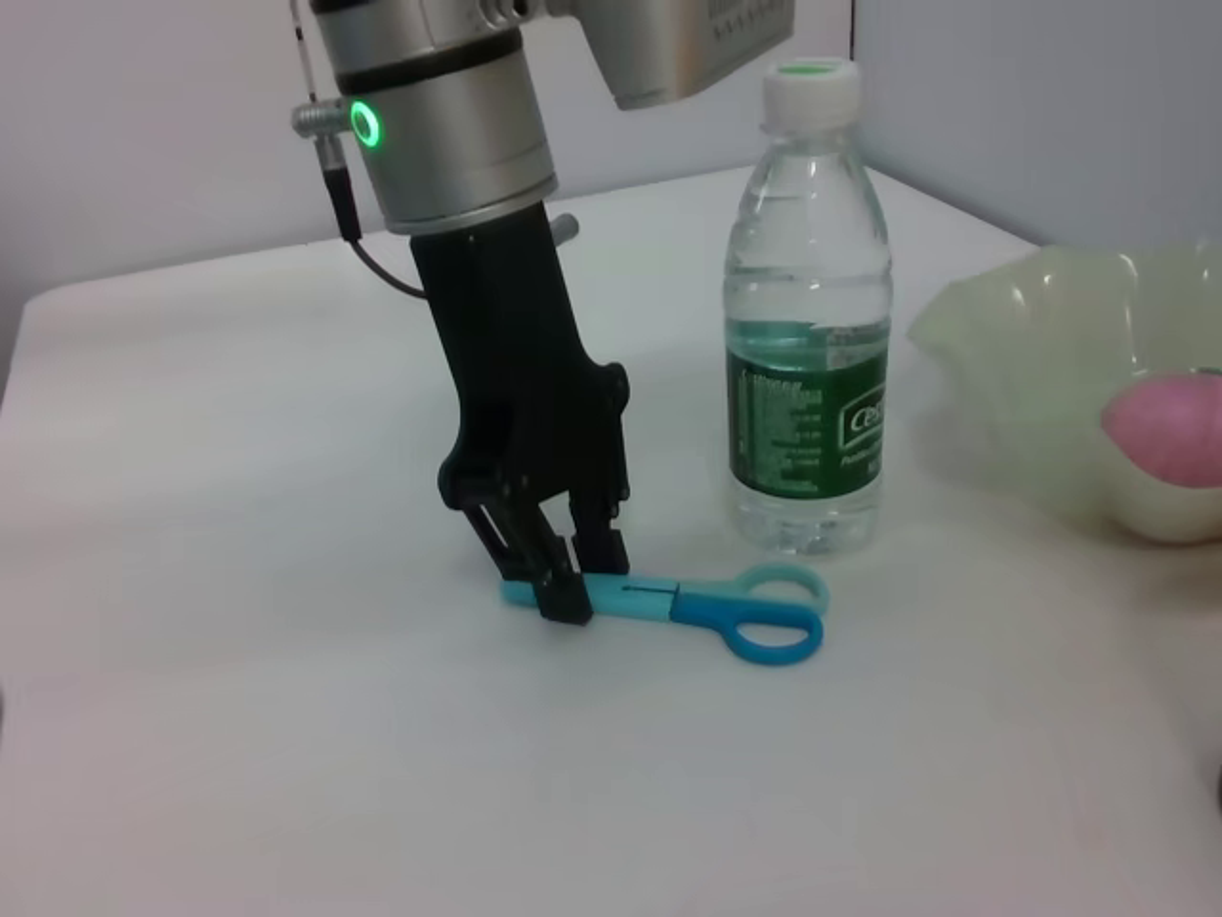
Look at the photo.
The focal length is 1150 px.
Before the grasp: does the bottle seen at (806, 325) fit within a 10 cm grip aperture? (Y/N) Y
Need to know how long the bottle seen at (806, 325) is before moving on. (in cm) 18.0 cm
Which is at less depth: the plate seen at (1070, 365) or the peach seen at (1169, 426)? the peach
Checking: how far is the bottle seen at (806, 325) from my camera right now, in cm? 40.4 cm
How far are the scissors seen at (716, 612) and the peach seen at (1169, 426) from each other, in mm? 174 mm
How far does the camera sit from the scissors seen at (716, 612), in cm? 41.8 cm
